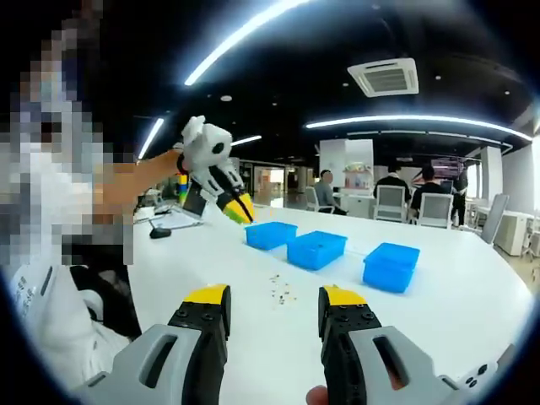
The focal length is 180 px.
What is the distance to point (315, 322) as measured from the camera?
9.43 inches

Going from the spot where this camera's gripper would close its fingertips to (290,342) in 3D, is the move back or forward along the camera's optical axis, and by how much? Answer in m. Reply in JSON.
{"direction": "forward", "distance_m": 0.071}

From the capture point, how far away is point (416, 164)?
405.7cm

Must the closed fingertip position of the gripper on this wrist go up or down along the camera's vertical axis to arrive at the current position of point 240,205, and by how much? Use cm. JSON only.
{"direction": "up", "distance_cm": 5.3}

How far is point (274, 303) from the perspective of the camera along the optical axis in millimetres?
298

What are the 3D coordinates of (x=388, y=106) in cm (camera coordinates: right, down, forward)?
(220.0, -187.7, 253.2)

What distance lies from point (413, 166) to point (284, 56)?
4.80m

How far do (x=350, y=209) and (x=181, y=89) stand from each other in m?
3.87

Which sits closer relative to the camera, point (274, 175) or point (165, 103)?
point (165, 103)

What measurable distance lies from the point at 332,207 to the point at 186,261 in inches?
113.47

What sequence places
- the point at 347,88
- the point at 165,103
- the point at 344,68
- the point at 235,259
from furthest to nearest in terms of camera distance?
the point at 165,103 → the point at 347,88 → the point at 344,68 → the point at 235,259

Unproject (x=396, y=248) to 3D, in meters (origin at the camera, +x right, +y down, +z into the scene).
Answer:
(0.356, 0.129, 0.418)

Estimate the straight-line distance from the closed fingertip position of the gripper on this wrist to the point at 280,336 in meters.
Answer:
0.16

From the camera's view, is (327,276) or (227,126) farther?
(227,126)

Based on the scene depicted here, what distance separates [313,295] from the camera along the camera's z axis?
1.049 feet

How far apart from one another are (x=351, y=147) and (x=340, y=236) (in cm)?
416.3

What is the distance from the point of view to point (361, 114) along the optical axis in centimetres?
316.4

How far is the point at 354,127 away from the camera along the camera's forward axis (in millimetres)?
4199

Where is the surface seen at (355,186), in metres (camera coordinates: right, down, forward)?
(1.900, -0.422, 3.854)

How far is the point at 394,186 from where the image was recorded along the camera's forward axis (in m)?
2.19

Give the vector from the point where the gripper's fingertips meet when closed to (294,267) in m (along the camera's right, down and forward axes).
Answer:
(0.041, 0.113, 0.320)

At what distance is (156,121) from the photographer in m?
3.21

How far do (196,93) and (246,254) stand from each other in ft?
11.00

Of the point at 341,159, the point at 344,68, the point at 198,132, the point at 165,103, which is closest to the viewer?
the point at 198,132

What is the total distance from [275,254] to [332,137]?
497.0 centimetres

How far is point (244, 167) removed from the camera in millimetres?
4827
